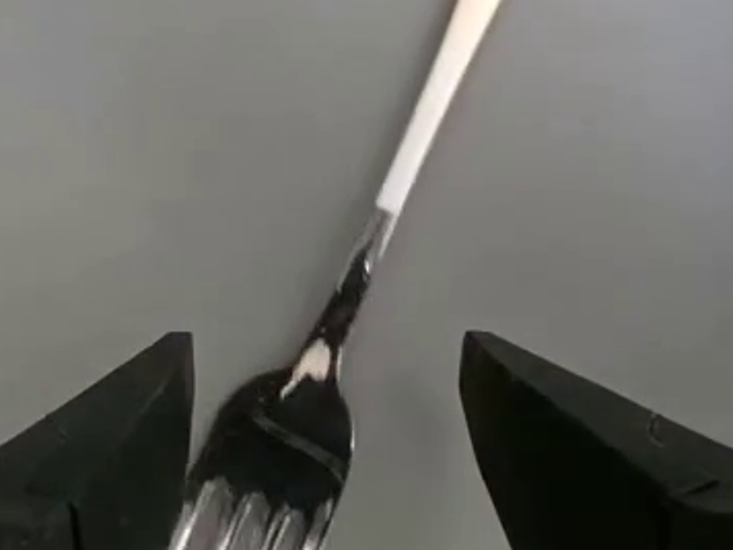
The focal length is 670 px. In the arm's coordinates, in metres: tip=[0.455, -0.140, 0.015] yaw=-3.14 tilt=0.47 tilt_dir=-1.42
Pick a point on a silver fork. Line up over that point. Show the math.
Silver fork: pixel (268, 474)
Spot straight below the gripper: (343, 359)
Error right in the picture ≈ -0.014 m
Error up in the picture ≈ -0.021 m
Picture right, in the arm's axes = (cos(yaw), sin(yaw)) = (cos(-3.14), sin(-3.14)) = (-1.000, -0.002)
Picture up, in the arm's axes = (-sin(yaw), cos(yaw)) = (0.002, -1.000)
Move = error right × picture right + error up × picture up = -0.014 × (-1.000, -0.002) + (-0.021) × (0.002, -1.000) = (0.014, 0.021) m
Goal = tip + move = (0.455, -0.140) + (0.014, 0.021) = (0.469, -0.119) m
Distance to move = √(0.014² + 0.021²) = 0.025 m
Already lined up (within 0.02 m)? 0.025 ≥ 0.02, so no
